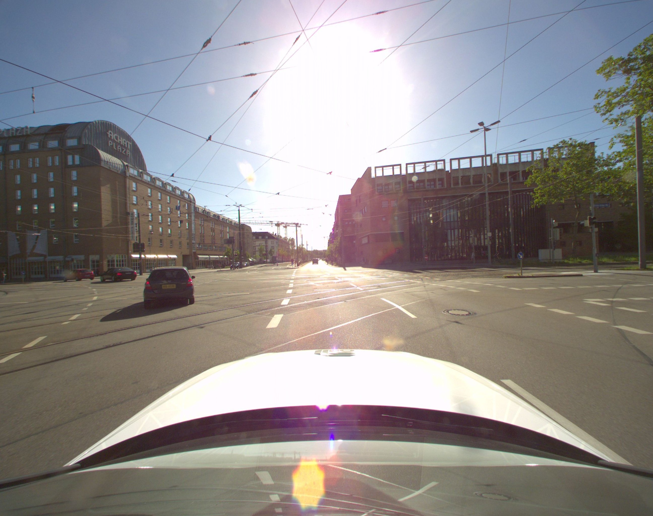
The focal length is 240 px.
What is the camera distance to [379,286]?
42.2ft

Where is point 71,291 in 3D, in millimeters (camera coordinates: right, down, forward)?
(-17870, 2394, 16842)

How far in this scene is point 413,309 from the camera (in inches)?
271

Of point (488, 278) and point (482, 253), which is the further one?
point (482, 253)

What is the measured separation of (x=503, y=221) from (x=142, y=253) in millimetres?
71641

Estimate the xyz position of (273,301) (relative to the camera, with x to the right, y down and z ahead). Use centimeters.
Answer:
(-226, 174, 960)

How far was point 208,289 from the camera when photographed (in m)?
15.3

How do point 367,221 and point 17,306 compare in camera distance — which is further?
point 367,221

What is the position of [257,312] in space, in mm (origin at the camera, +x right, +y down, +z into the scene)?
(-2328, 1761, 7772)

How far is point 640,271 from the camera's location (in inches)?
532

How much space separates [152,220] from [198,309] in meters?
60.0

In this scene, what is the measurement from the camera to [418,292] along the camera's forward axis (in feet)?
32.1

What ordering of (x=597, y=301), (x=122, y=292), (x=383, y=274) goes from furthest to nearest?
(x=383, y=274)
(x=122, y=292)
(x=597, y=301)

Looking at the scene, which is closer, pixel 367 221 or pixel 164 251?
pixel 367 221

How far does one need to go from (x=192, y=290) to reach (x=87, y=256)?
50.8m

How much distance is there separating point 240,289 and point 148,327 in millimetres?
7975

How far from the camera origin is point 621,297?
752cm

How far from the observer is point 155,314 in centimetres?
787

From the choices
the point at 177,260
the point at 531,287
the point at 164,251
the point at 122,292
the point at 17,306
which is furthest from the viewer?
the point at 177,260

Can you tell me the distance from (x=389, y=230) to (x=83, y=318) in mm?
47252

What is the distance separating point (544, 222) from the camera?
45.0 m

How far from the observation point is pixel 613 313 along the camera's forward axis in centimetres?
576

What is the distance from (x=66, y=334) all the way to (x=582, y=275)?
20.8m
